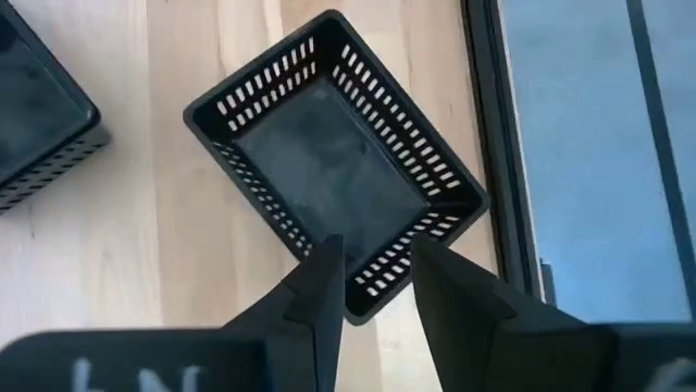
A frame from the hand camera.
**Question:** Check the photo: how much farther is the surface at column 687, row 31 than the surface at column 502, row 239? Round it.
**Answer:** 89 cm.

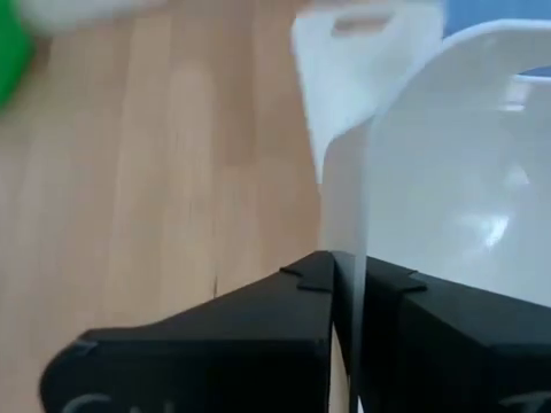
**Question:** Check the photo: how much farther is the surface at column 14, row 49 than the surface at column 501, row 138? Round it.
**Answer:** 27 cm.

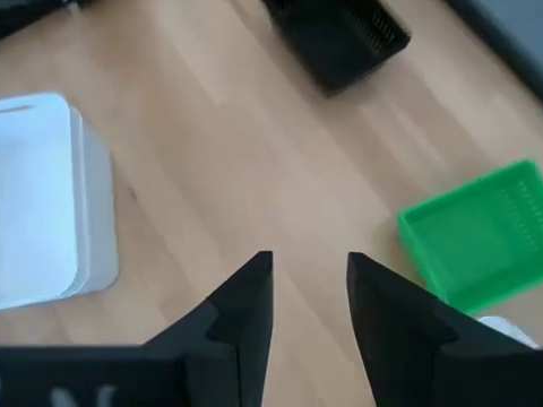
**Question:** Check the photo: how much farther is the surface at column 415, row 131 than the surface at column 474, row 304? Round it.
**Answer:** 11 cm.

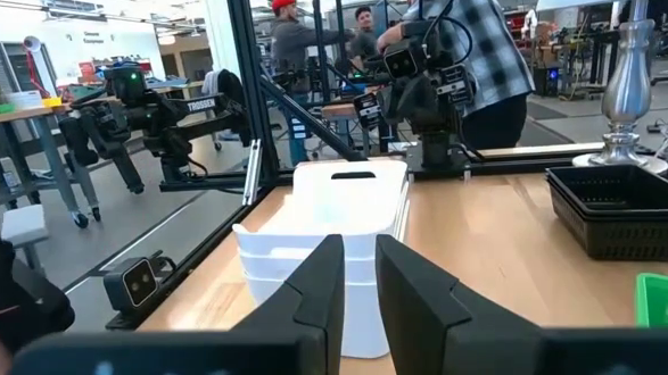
**Question:** Check the photo: how much farther is the surface at column 6, row 156 than the surface at column 341, row 148? Round it.
**Answer:** 251 cm.

